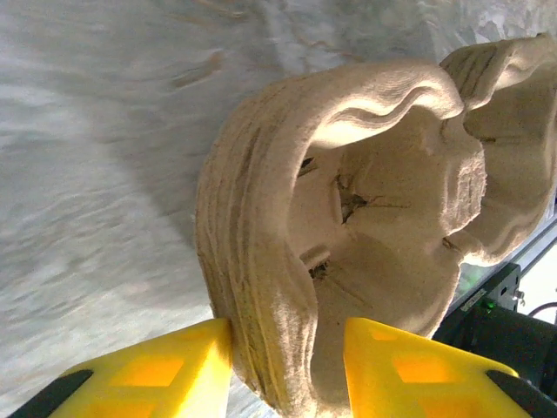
Which is the closer of the two, the spot at pixel <247, 80> or the spot at pixel <32, 189>?
the spot at pixel <32, 189>
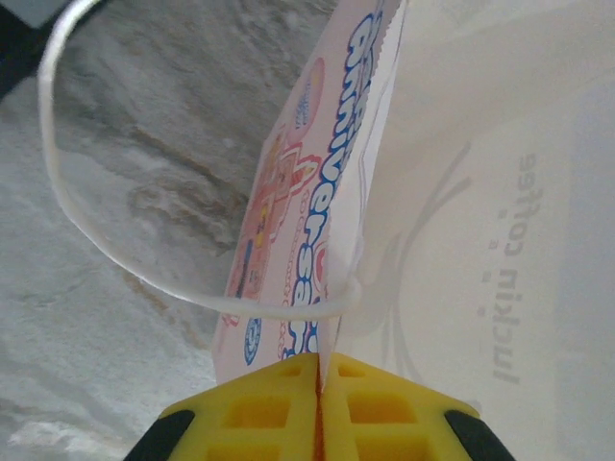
Which is the closer of the two, the spot at pixel <482, 313> or the spot at pixel <333, 396>?
the spot at pixel <333, 396>
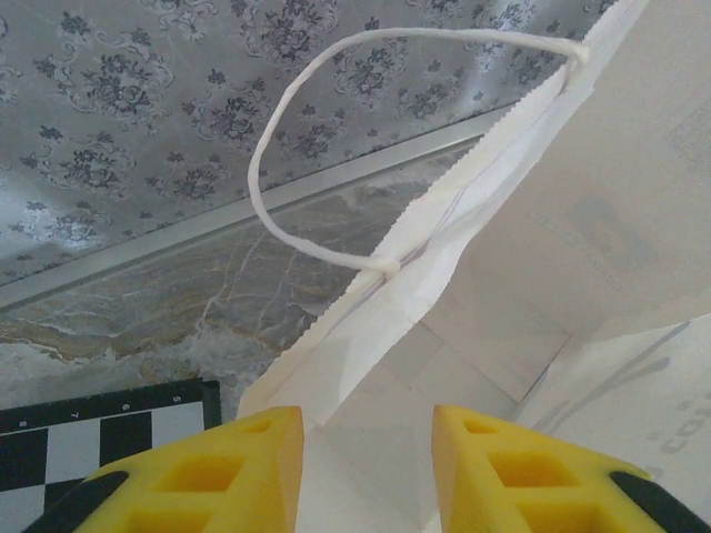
Which is the closer of the two, the spot at pixel <166, 144> or the spot at pixel <354, 249>?
the spot at pixel <166, 144>
